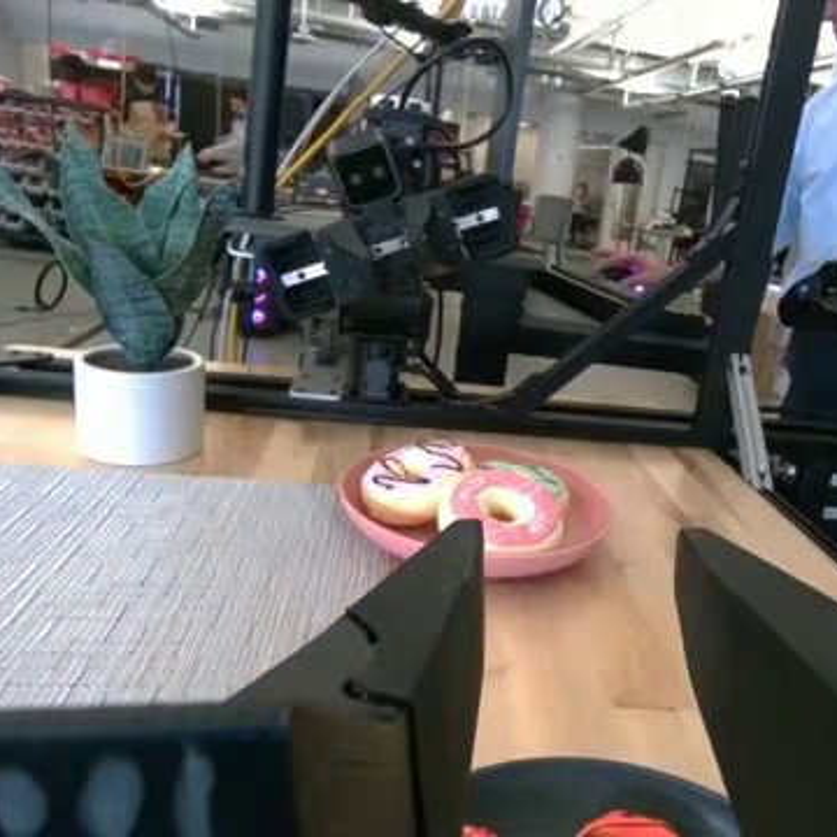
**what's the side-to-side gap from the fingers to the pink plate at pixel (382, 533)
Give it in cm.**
left by 10.0

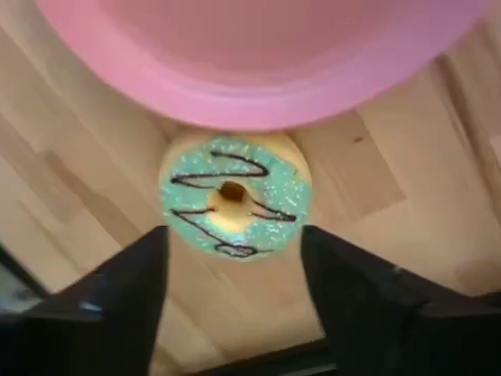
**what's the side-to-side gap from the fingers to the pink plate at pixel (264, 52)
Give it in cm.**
right by 1.5

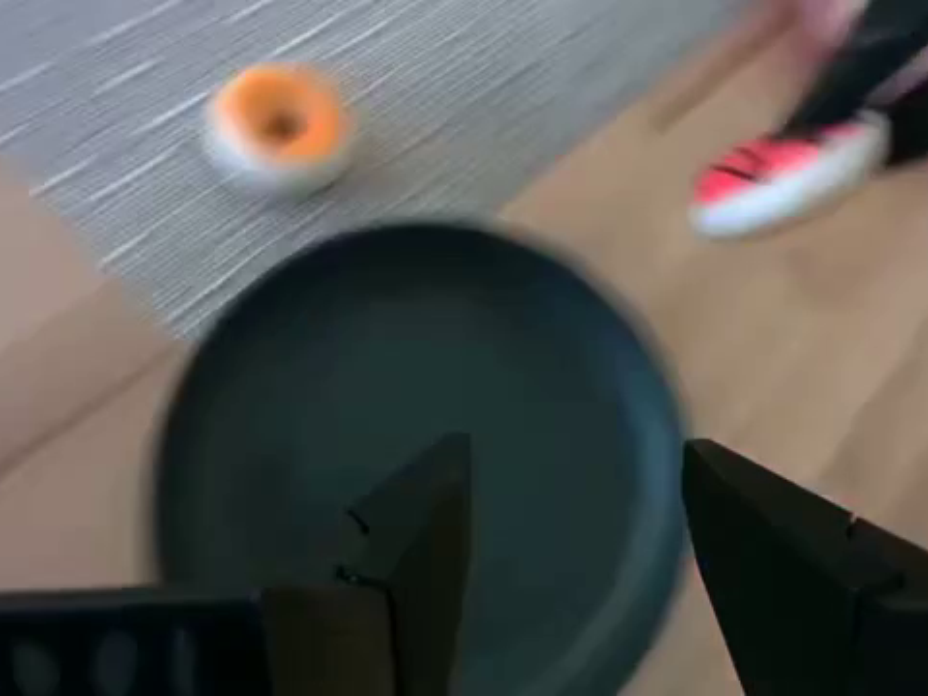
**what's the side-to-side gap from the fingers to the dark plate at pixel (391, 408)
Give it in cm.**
left by 6.5

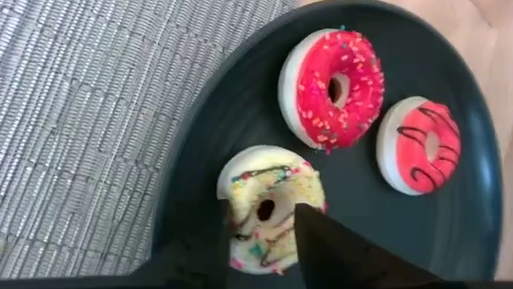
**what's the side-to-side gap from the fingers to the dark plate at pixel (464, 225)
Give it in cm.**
right by 13.5

